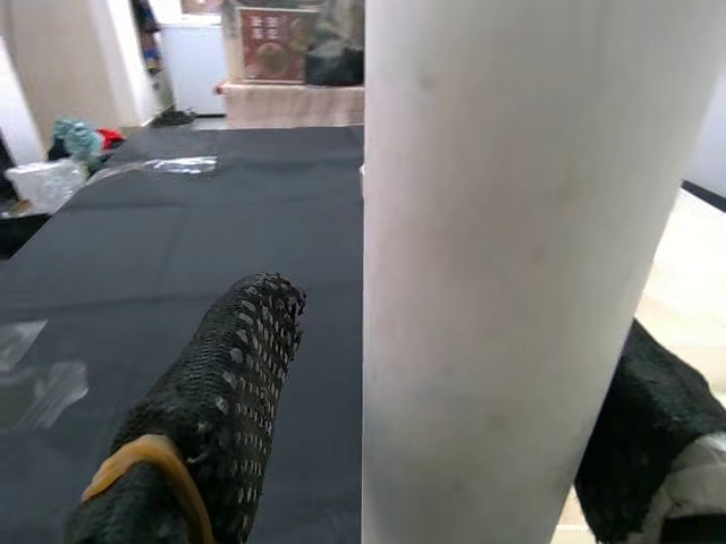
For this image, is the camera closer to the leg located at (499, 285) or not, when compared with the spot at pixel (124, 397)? yes
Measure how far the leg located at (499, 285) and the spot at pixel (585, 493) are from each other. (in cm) approximately 3.9 centimetres
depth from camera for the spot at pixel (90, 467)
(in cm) approximately 23.5 centimetres
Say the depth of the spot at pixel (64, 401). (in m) approximately 0.271 metres
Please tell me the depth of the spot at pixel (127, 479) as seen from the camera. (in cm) approximately 5.3 centimetres
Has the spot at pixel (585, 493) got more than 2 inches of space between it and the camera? yes
